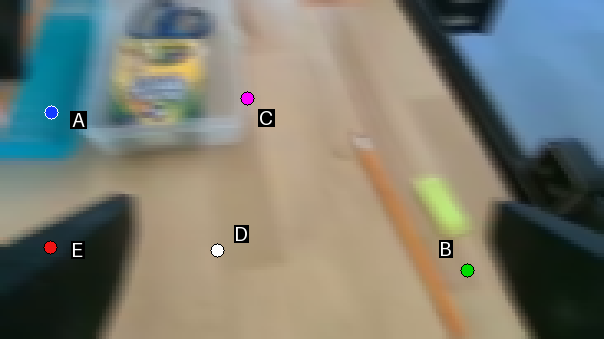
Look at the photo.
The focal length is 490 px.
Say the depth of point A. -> Looks like 41.4 centimeters.
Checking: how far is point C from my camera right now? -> Estimated at 44.5 centimeters.
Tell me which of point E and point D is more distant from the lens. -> Point D is farther.
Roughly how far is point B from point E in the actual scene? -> About 32.8 centimeters, straight-line.
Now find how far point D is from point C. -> My estimate is 15.4 centimeters.
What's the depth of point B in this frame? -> It's about 35.8 centimeters away.
